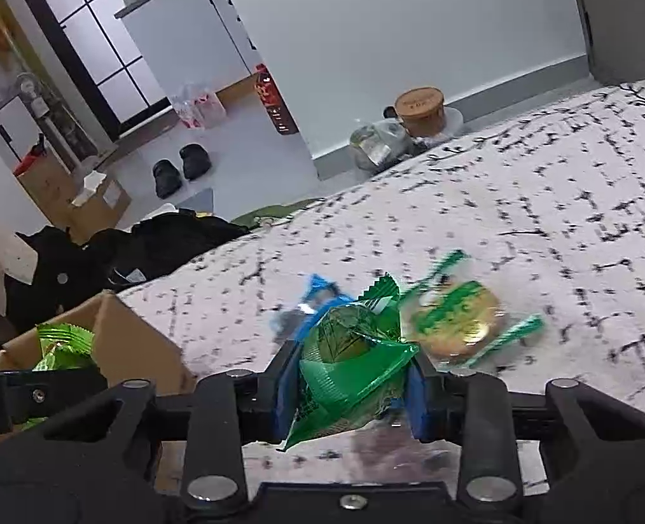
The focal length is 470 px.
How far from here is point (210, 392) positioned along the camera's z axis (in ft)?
0.299

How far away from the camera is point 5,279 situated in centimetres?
116.0

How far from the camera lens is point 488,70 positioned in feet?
4.105

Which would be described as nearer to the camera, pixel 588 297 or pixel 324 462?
pixel 588 297

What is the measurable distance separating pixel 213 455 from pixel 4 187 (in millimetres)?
1925

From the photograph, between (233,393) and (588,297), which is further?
(588,297)

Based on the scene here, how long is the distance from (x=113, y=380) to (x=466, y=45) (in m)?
1.283

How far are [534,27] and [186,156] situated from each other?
140.6 centimetres

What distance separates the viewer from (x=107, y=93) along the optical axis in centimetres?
287.3

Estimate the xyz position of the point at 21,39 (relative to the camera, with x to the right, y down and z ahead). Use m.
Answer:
(-2.070, -1.452, 2.468)

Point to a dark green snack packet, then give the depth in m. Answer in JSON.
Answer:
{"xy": [346, 364], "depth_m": 0.131}

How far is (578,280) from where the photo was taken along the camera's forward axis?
23.5cm

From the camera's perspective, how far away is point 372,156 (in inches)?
46.98

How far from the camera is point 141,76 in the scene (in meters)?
2.810

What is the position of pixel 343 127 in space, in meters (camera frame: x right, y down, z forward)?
(0.062, -0.403, 1.384)

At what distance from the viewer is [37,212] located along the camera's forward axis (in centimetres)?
167.4

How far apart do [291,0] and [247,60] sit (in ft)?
4.259

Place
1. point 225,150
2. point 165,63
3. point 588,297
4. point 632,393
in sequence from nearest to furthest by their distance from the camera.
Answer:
point 632,393 → point 588,297 → point 225,150 → point 165,63
